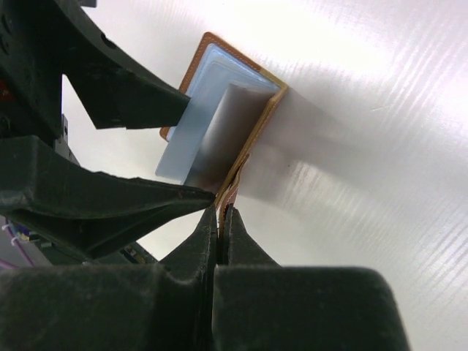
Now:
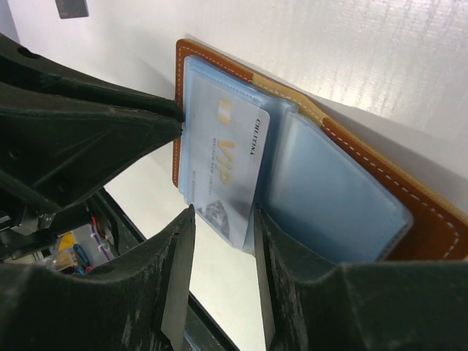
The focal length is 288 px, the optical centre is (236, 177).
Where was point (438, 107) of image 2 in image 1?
[345, 88]
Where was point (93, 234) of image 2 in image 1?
[6, 225]
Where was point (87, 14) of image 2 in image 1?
[93, 6]
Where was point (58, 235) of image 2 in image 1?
out of view
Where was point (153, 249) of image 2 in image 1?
on the gripper
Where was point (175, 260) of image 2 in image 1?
on the gripper
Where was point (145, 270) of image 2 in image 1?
on the gripper
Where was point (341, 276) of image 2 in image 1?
on the gripper
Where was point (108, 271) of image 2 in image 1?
on the gripper
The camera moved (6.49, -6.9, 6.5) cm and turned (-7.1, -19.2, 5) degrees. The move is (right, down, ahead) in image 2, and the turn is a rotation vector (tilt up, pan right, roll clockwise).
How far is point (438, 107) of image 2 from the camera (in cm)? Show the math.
Same point in image 1: (345, 88)
Lens distortion: small
Corrected for the turn = (345, 88) rotated by (7.1, 19.2, -5) degrees = (475, 5)
Disparity in y = 5 - 107 = -102 px
Pixels from centre = 5 - 177 = -172 px
Depth = (focal length · move down - pixels from centre · move ahead) / disparity = (288 · (-6.9) - (-172) · 6.5) / (-102) = (-1987.2 - (-1118)) / (-102) = -869.2 / (-102) = 8.5 cm
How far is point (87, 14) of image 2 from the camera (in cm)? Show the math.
Same point in image 1: (93, 6)
Lens distortion: small
Corrected for the turn = (93, 6) rotated by (7.1, 19.2, -5) degrees = (178, -14)
Disparity in x = 178 - 87 = 91 px
Pixels from centre = 178 - 236 = -58 px
Depth = (focal length · move right - pixels from centre · move ahead) / disparity = (288 · 6.49 - (-58) · 6.5) / 91 = (1869.12 - (-377)) / 91 = 2246.12 / 91 = 24.7 cm
